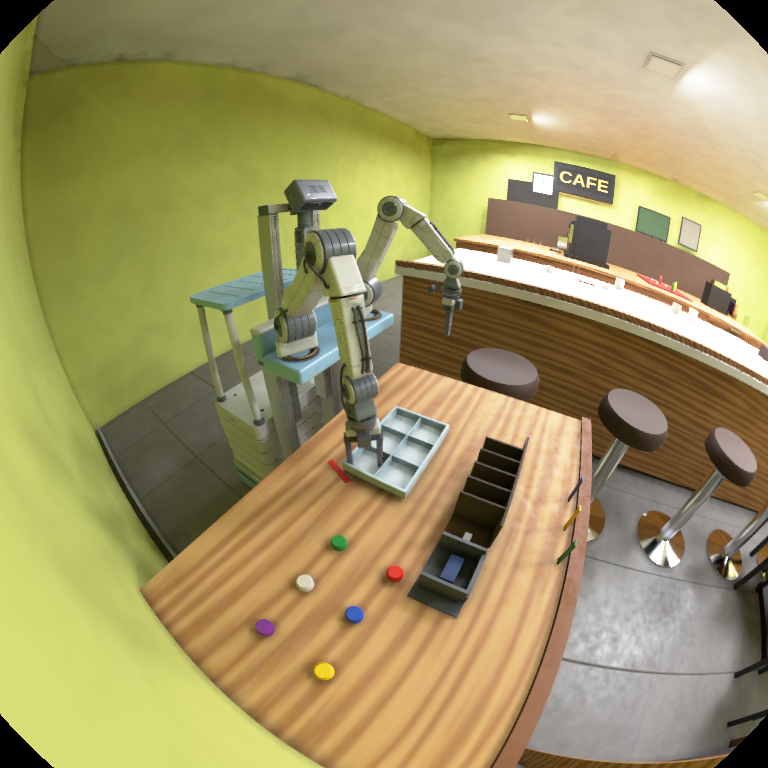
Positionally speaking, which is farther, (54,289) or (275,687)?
(54,289)

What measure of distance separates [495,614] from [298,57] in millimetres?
4043

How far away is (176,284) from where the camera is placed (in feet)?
7.558

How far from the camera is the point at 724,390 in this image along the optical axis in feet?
3.383

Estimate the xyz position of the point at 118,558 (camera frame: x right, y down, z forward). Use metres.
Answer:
(-0.642, 0.422, 0.450)

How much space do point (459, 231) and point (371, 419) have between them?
6.822 metres

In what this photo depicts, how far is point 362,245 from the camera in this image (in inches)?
183.08

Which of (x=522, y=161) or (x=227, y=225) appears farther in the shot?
(x=522, y=161)

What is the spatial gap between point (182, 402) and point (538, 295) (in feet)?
9.318

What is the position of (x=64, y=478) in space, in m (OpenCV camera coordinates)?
(-0.775, 0.229, 0.420)

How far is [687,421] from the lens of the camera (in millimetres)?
1264

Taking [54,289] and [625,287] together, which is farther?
[625,287]

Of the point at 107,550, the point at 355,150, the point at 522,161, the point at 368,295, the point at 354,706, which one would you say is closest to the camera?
the point at 354,706

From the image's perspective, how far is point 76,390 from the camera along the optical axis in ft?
5.402

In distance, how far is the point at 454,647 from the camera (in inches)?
15.96

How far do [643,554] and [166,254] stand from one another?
4224mm

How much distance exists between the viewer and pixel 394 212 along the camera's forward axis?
2.916 feet

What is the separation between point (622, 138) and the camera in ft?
8.109

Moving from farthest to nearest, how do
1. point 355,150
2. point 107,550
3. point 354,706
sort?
point 355,150
point 107,550
point 354,706

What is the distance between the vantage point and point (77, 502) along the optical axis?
421mm

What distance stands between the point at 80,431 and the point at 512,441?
2070 millimetres

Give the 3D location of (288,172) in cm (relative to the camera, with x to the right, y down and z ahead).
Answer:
(-113.1, -250.4, 289.0)

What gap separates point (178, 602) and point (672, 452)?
260.7cm
